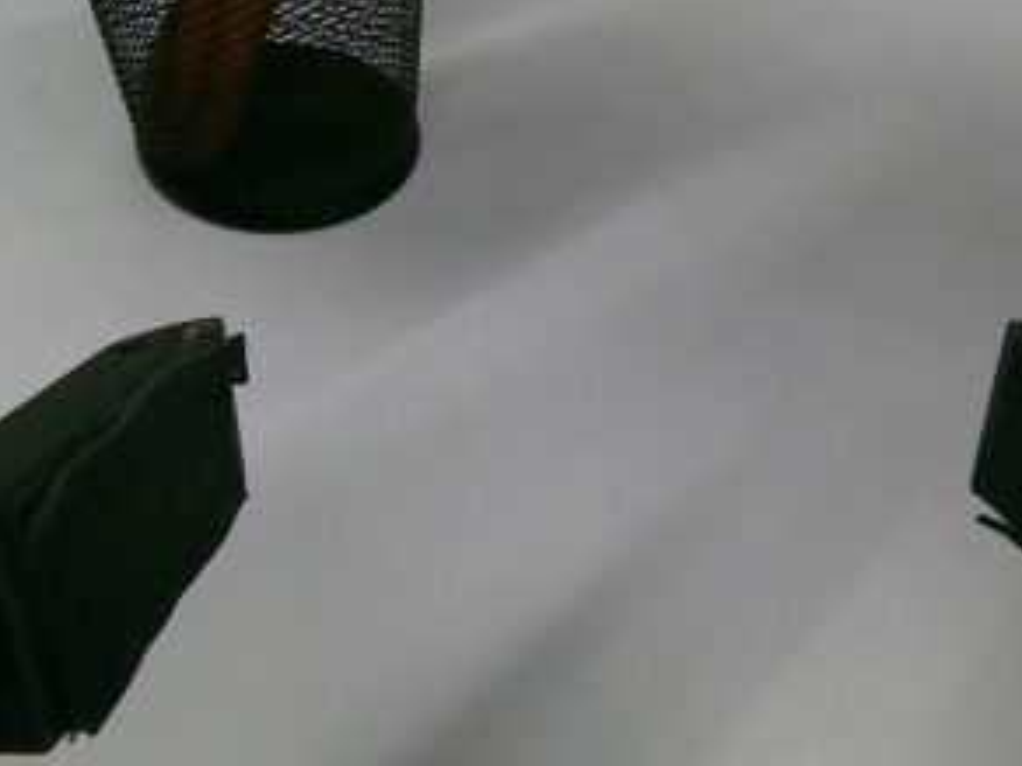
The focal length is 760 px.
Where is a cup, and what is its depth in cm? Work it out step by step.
Pixel: (253, 85)
Endpoints: (117, 78), (418, 78)
Span in pixels = 418 − 117 = 301 px
True span ≈ 7.6 cm
Depth = focal length × true span ÷ span in pixels = 760 × 7.6 ÷ 301 = 19.2 cm
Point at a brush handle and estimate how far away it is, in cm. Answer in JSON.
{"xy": [211, 33], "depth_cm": 16.9}
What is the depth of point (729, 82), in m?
0.30
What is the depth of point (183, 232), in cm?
20.9
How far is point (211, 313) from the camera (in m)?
0.20
